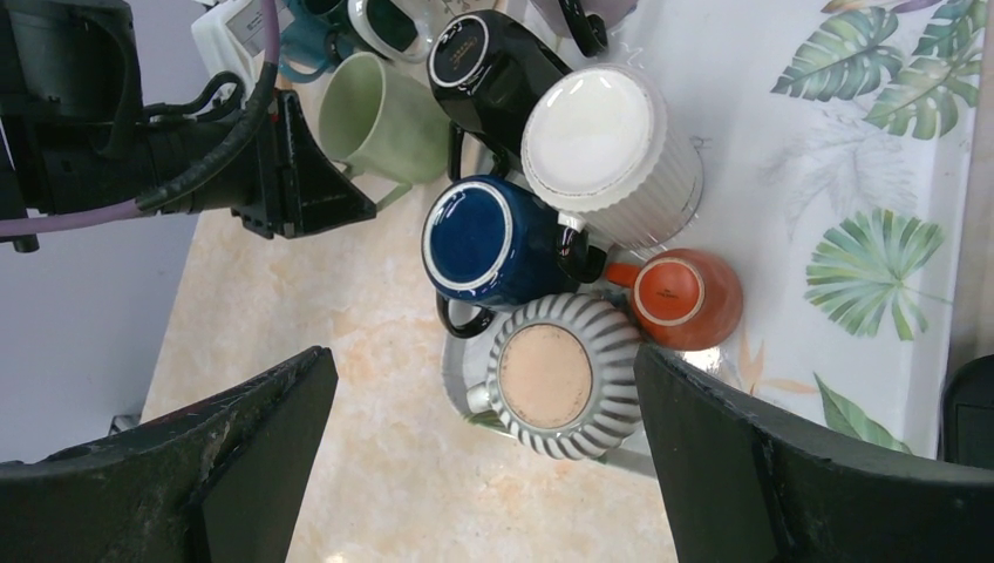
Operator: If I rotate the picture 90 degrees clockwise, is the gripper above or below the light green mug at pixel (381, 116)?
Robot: below
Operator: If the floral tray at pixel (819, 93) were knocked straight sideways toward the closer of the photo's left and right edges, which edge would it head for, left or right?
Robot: right
